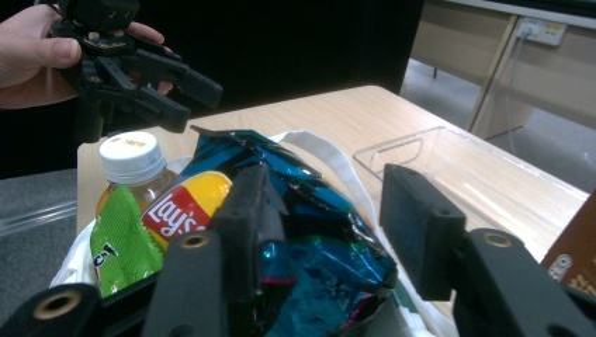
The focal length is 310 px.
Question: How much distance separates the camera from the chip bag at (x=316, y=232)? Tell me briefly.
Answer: 0.10 meters or so.

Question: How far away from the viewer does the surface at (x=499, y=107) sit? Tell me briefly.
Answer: Depth: 1.63 meters.

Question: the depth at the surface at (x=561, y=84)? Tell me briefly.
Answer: 1.32 meters from the camera.

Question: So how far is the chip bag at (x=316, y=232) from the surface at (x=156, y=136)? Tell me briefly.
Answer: Somewhere around 0.46 meters.

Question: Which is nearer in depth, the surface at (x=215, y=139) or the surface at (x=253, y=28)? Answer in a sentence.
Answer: The nearer one is the surface at (x=215, y=139).

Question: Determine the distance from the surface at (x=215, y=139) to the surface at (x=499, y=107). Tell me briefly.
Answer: Roughly 1.88 meters.

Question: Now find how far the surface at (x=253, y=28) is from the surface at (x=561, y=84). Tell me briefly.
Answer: Roughly 1.34 meters.

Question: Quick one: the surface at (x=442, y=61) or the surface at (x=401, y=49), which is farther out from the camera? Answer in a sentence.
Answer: The surface at (x=442, y=61) is more distant.

